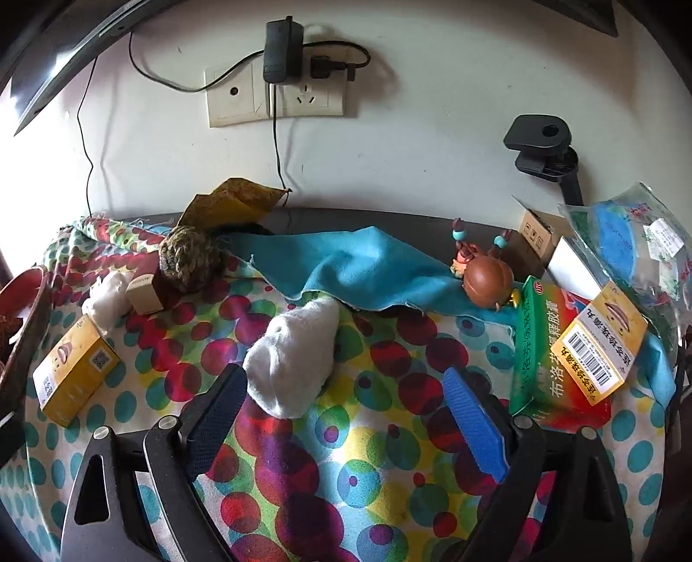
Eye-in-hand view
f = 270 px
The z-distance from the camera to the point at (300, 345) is 12.1cm.
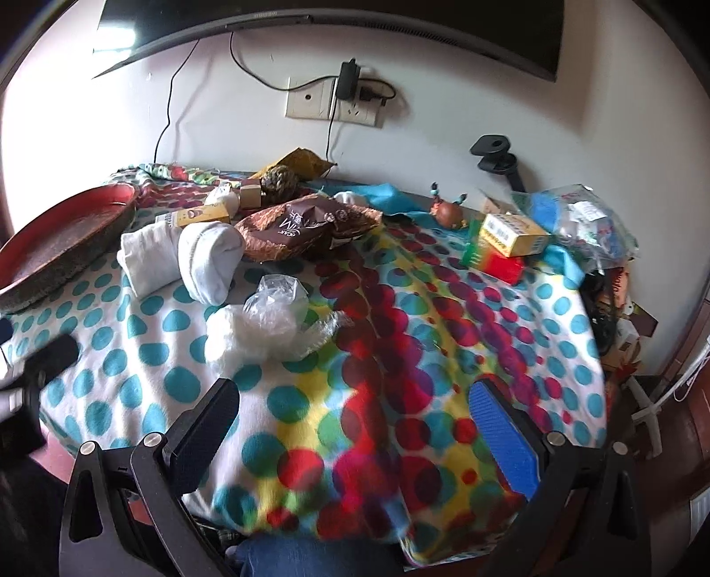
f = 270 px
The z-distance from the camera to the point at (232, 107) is 40.2cm.
